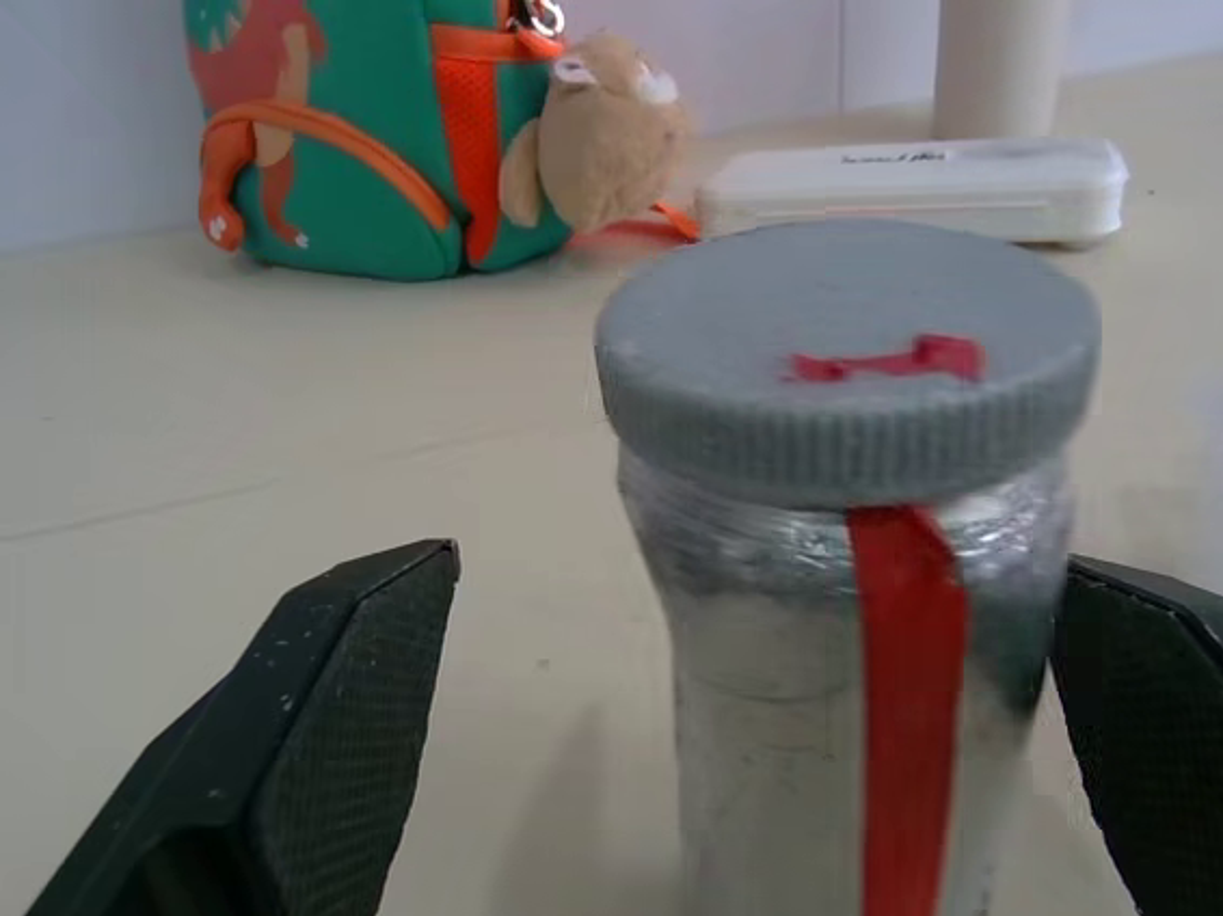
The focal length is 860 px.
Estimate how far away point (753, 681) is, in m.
0.082
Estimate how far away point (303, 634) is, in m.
0.070
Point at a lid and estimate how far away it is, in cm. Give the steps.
Position in the image: (832, 361)
Opposite edges: (599, 364), (1096, 364)
Size in the image = 1096 - 599 = 497 px
True size ≈ 4.4 cm
Distance from the camera = focal length × true size / size in the image = 860 × 4.4 / 497 = 7.6 cm
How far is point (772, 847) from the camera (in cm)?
9.6
